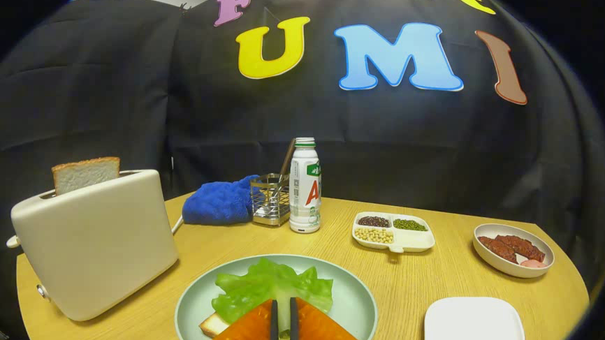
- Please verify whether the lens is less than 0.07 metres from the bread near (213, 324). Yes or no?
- No.
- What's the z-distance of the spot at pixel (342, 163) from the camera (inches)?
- 26 inches.
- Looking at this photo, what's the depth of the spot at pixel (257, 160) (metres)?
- 0.78 metres.
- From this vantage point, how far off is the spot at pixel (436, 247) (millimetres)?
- 343 millimetres.
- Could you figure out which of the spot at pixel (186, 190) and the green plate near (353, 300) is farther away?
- The spot at pixel (186, 190).
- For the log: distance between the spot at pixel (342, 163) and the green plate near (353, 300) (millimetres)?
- 494 millimetres.
